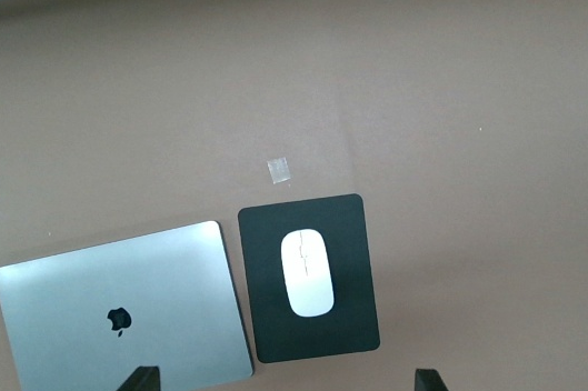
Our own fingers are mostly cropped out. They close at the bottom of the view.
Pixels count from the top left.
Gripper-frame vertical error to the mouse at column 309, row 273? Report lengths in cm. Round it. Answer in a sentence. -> The up/down offset of the mouse at column 309, row 273 from the tool axis, in the tool frame, is 4 centimeters down.
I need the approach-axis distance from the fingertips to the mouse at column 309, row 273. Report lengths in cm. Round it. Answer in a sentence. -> Moving straight along its axis, the tool tip reaches the level of the mouse at column 309, row 273 after 38 centimeters.
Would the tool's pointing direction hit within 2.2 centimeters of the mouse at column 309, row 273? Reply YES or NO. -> NO.
